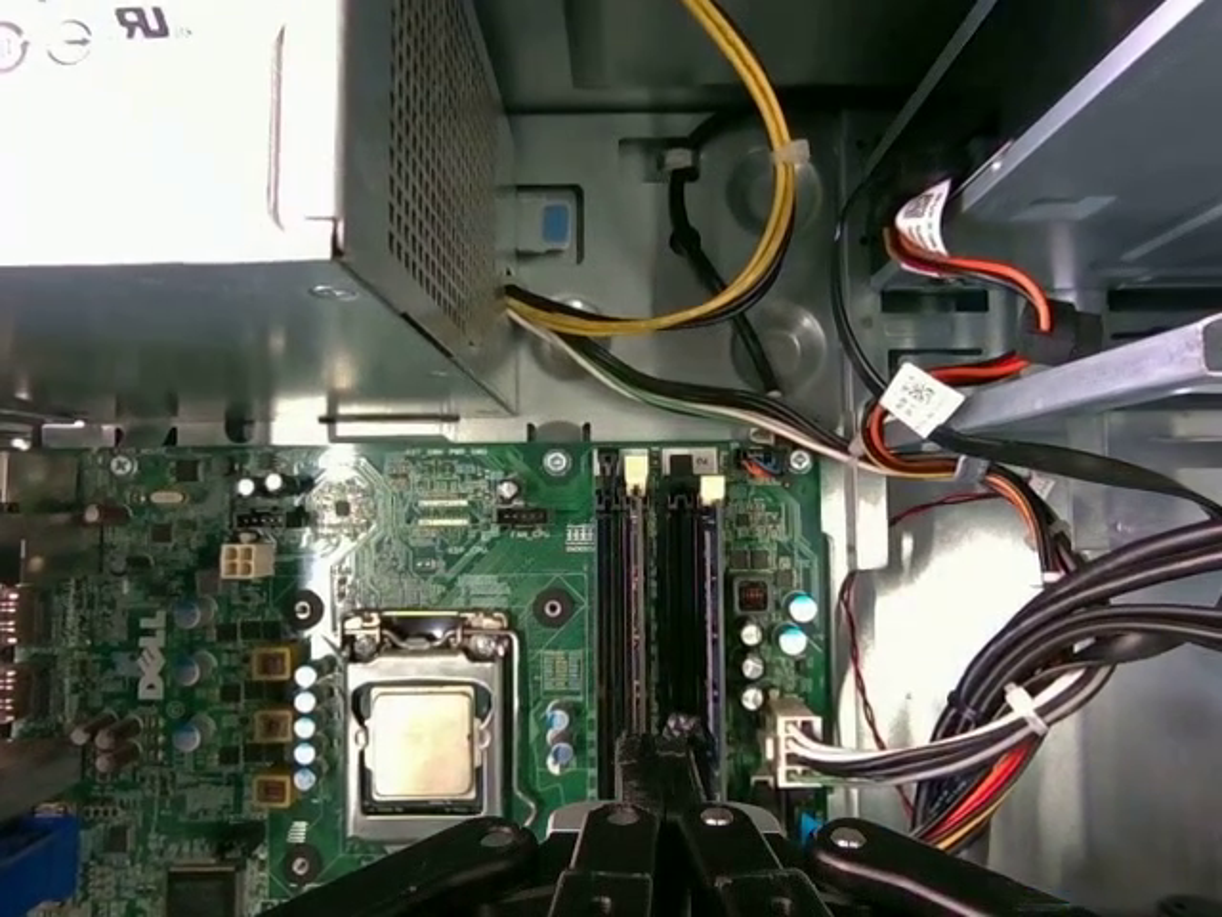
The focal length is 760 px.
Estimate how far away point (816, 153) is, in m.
0.241
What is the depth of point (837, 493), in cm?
23.3
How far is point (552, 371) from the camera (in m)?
0.239
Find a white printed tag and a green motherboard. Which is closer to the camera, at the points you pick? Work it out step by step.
White printed tag: at (923, 402), depth ≈ 15.3 cm
Green motherboard: at (312, 658), depth ≈ 22.4 cm
Compare the depths: 15.3 < 22.4
Closer: white printed tag
